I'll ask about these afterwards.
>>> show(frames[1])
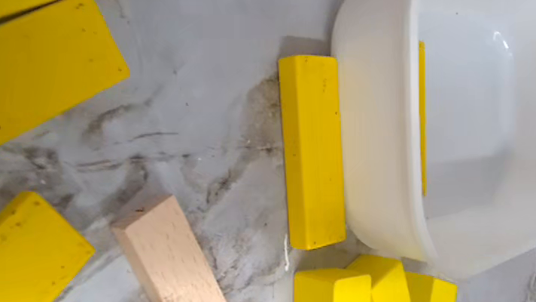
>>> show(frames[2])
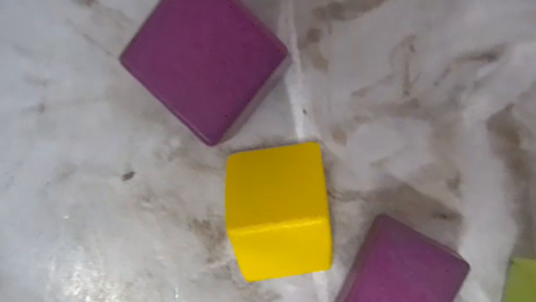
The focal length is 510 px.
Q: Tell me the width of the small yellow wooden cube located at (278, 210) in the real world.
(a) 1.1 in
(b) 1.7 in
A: (a) 1.1 in
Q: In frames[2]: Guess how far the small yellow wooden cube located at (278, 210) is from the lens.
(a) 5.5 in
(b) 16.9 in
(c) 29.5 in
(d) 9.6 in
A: (a) 5.5 in
